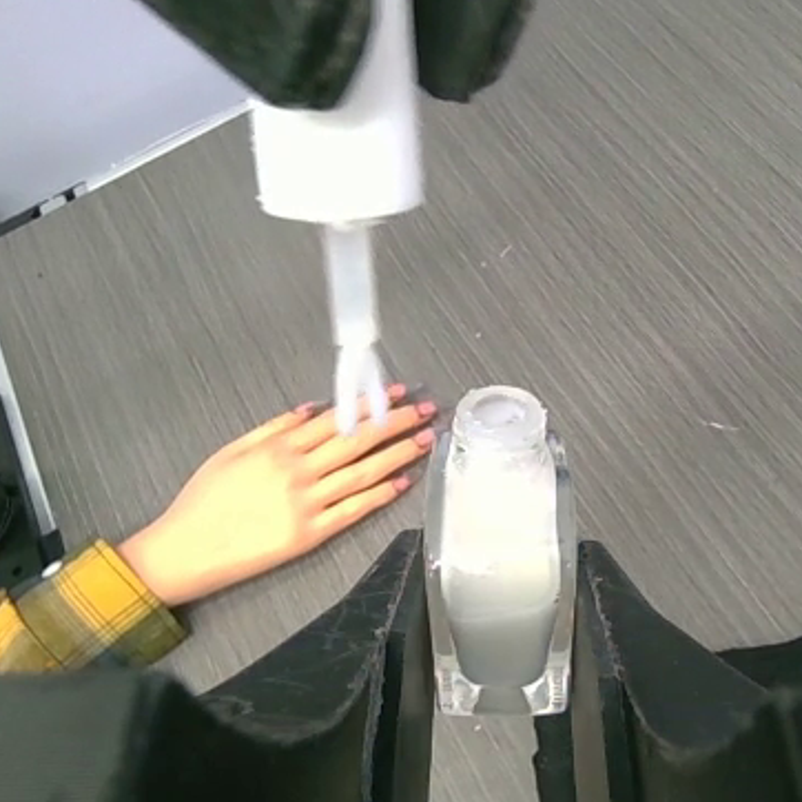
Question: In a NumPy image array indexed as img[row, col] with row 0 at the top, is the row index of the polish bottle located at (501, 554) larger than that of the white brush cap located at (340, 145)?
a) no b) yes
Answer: b) yes

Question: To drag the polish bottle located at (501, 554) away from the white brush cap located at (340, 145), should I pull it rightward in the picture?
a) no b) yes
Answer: b) yes

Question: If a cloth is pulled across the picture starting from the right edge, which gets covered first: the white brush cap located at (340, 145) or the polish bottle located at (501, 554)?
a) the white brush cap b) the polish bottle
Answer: b) the polish bottle

